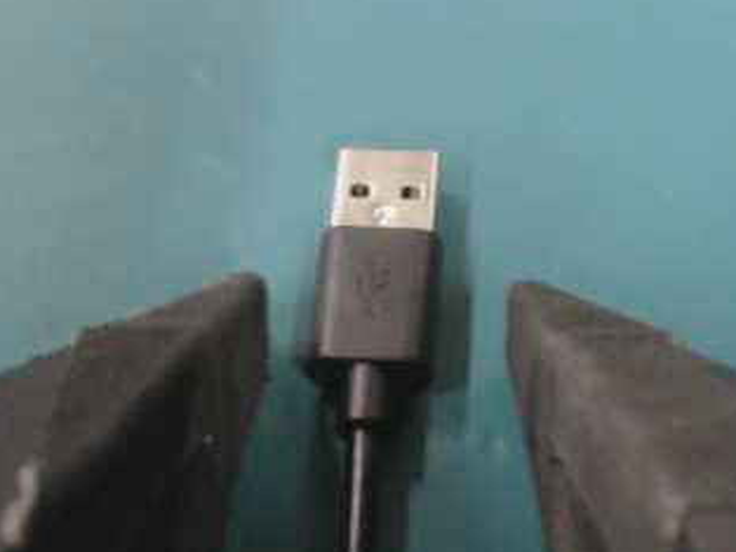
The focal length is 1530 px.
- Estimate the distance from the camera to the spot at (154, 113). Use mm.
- about 173 mm
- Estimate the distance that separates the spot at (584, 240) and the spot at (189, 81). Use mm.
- about 49 mm
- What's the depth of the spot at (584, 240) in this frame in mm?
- about 167 mm
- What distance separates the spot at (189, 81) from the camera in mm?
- about 175 mm
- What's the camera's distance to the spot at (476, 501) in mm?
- about 154 mm
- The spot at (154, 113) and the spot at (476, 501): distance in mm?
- about 57 mm
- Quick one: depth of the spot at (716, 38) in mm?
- about 186 mm
